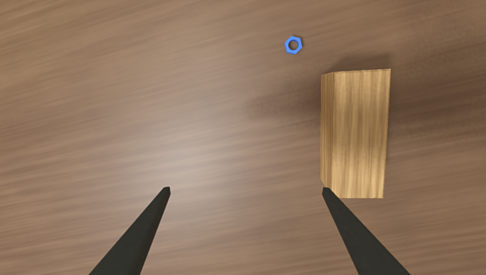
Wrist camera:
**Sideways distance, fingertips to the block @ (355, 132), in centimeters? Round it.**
8 to the right

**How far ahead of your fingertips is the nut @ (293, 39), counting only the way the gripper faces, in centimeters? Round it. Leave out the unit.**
11

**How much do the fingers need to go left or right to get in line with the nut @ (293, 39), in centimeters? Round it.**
4 to the right

